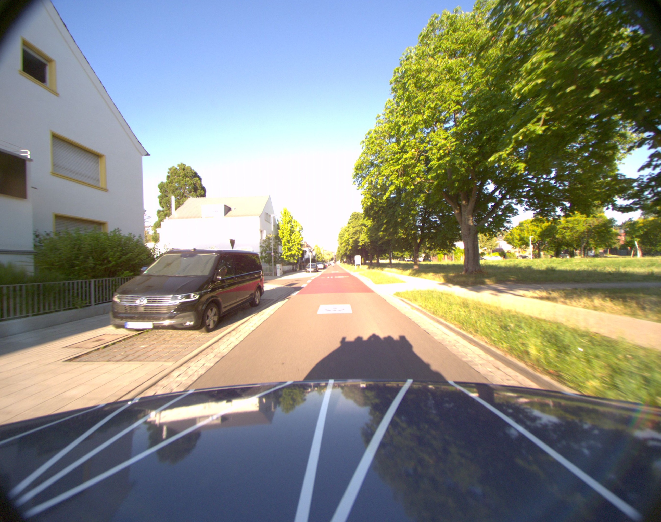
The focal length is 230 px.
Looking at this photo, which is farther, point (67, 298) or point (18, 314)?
point (67, 298)

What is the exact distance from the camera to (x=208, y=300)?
5176 millimetres

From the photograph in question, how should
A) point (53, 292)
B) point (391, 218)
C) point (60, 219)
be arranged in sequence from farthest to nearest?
point (391, 218), point (60, 219), point (53, 292)

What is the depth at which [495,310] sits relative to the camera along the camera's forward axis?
741cm

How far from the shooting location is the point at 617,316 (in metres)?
5.64

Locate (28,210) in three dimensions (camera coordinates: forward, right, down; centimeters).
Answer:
(688, -899, -158)

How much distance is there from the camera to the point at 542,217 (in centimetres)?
1573

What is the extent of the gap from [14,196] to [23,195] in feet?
0.83

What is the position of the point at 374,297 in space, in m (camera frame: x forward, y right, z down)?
(11.45, 2.09, 1.66)

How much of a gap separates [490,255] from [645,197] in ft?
269

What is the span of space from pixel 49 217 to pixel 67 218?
576mm

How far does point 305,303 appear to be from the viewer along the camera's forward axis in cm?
909

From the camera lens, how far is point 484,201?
591 inches

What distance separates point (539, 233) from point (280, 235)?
1828 inches

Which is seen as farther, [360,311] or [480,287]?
[480,287]

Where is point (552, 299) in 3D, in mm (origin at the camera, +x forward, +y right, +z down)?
(7940, 7537, 1233)

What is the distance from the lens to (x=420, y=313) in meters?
7.22

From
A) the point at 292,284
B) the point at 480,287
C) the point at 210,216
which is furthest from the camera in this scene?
the point at 210,216

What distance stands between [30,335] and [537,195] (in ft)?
69.9

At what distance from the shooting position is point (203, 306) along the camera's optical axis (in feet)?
16.2

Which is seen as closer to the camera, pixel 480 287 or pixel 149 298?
pixel 149 298

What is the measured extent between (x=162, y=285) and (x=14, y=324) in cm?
352

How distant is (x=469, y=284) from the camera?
41.0 ft
